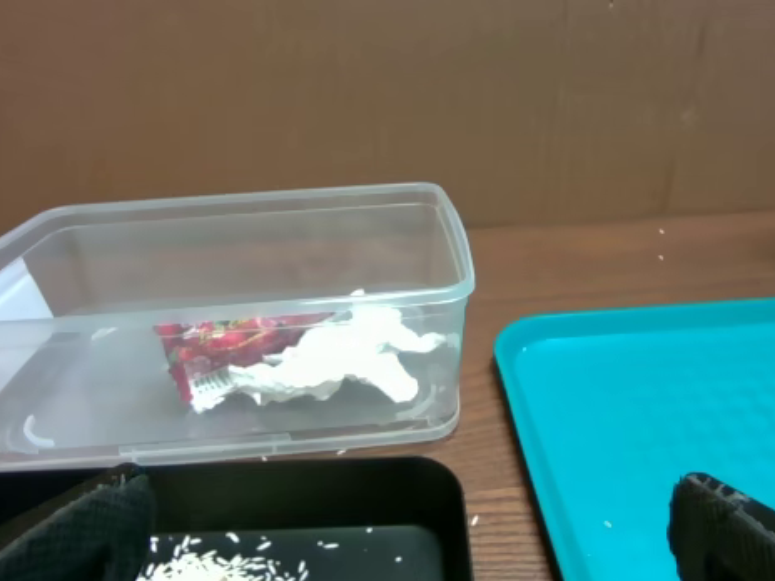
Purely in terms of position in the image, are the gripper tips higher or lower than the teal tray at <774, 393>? lower
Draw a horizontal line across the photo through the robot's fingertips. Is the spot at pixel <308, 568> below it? yes
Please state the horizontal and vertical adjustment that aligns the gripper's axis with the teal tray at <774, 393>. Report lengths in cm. right: 23.9 centimeters, down: 14.0 centimeters
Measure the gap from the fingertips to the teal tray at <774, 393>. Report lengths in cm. approximately 35.7 centimeters
